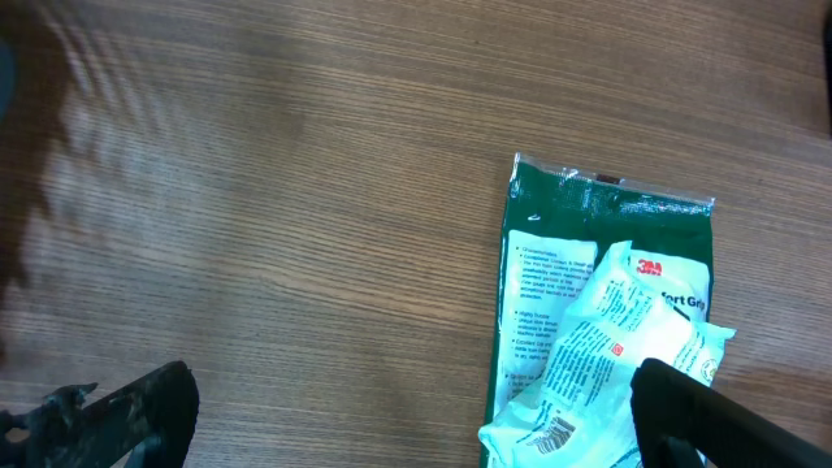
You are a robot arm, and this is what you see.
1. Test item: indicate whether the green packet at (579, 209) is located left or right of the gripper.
right
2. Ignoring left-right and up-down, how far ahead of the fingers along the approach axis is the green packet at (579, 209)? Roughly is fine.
0.16 m
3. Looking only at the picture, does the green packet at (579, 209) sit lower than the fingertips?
no
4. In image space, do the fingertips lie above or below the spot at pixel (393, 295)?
below
